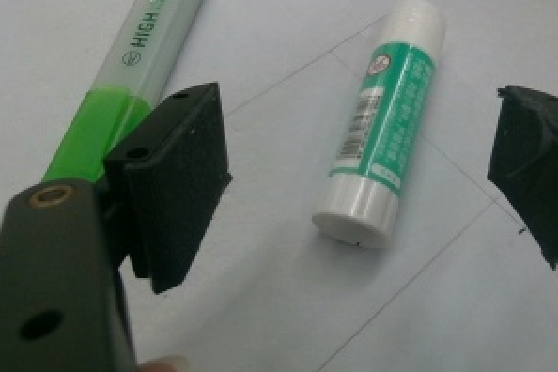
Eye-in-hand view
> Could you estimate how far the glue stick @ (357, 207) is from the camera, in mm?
about 119 mm
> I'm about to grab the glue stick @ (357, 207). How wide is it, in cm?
about 2.1 cm
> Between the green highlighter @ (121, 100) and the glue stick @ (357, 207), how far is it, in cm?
about 9.5 cm
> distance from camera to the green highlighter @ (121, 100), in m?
about 0.148 m
